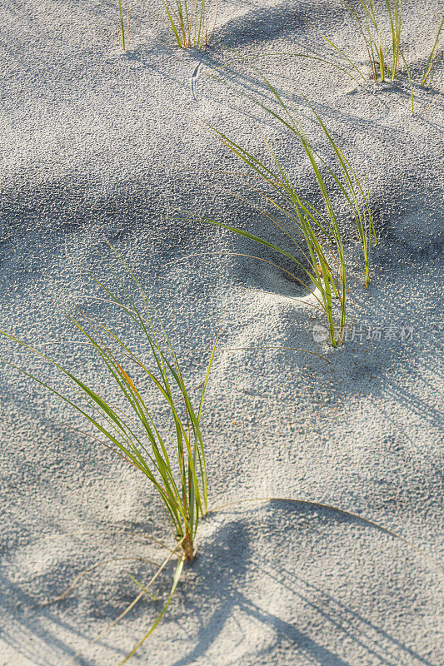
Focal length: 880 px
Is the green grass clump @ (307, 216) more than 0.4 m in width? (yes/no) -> no
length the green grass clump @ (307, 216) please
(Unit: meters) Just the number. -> 0.45
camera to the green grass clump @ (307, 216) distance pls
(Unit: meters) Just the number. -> 1.48
